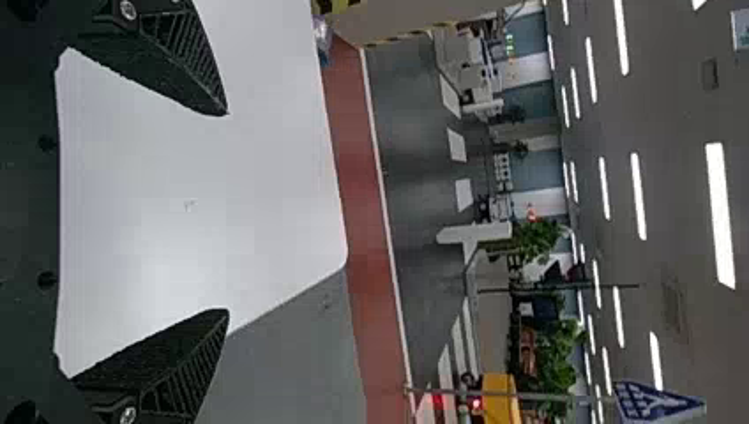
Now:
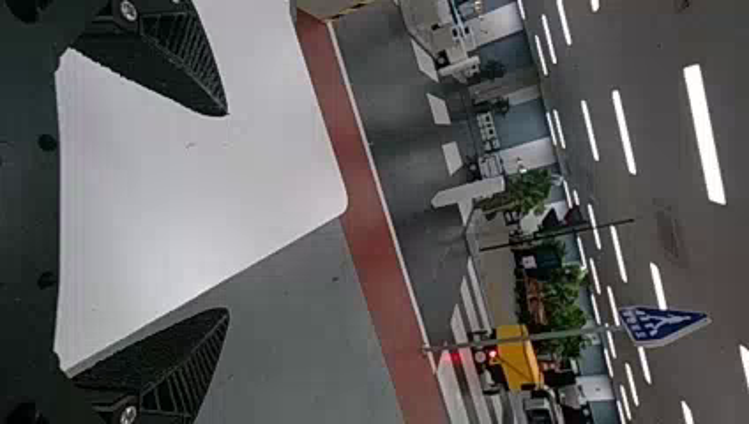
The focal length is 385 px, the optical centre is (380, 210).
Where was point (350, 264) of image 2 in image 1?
[344, 292]
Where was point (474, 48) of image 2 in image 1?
[500, 90]
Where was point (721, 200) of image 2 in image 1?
[731, 284]
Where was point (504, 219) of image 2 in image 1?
[506, 264]
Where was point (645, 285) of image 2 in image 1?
[642, 354]
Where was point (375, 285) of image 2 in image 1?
[366, 316]
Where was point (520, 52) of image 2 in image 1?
[544, 100]
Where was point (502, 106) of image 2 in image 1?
[520, 150]
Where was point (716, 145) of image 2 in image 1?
[731, 227]
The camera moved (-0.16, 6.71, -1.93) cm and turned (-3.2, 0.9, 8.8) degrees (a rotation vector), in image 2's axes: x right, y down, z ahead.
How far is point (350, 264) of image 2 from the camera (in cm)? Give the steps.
In image 1: (344, 292)
Lens distortion: small
Without the rotation = (344, 292) rotated by (3.2, -0.9, -8.8) degrees = (350, 275)
Parallax in y = 275 − 264 = 11 px
Pixels from centre = 275 − 210 = 65 px
Depth = (focal length × move down − pixels from centre × move ahead) / parallax = (385 × 6.71 − 65 × (-1.93)) / 11 = (2583.35 − (-125.45)) / 11 = 2708.8 / 11 = 246.3 cm
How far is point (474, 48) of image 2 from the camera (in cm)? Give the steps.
In image 1: (500, 90)
Lens distortion: small
Without the rotation = (500, 90) rotated by (3.2, -0.9, -8.8) degrees = (474, 50)
Parallax in y = 50 − 48 = 2 px, too small to triangulate
Depth by eye ≈ 1034.1 cm
